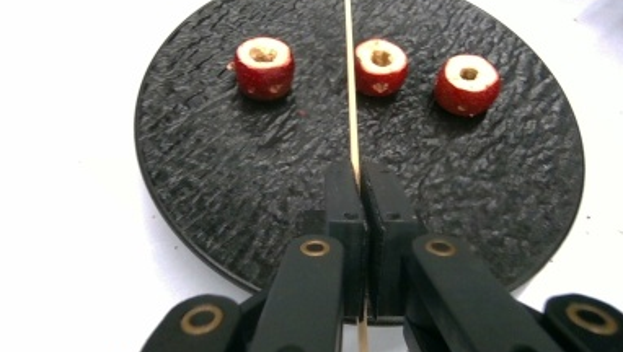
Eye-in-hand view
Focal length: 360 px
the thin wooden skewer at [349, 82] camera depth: 18.0 centimeters
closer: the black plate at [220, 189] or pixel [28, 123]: The black plate at [220, 189]
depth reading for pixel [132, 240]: 15.0 centimeters
